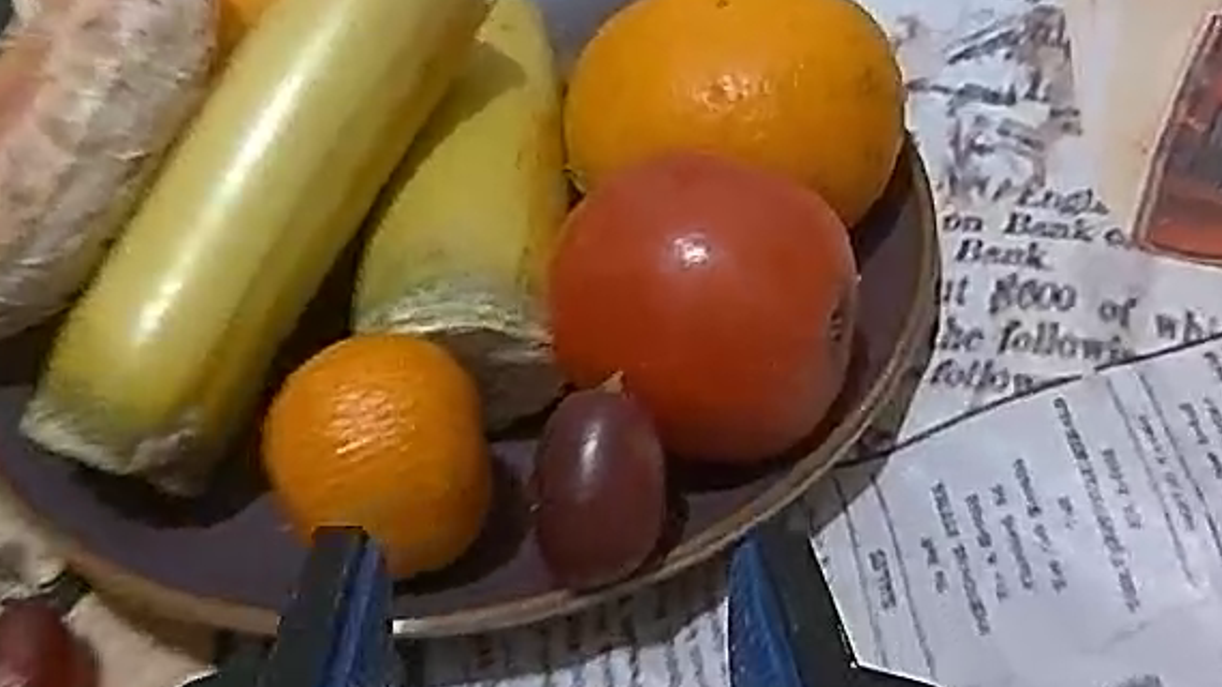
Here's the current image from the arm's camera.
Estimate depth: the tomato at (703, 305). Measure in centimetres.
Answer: 19.1 cm
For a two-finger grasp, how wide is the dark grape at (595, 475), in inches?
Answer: 0.7 in
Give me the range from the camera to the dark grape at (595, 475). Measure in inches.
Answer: 7.2 in
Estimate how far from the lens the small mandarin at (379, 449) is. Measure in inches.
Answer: 7.4 in
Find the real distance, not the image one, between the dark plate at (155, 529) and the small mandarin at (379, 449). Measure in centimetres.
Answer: 5.1 cm
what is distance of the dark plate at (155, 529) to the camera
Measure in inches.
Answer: 8.3 in
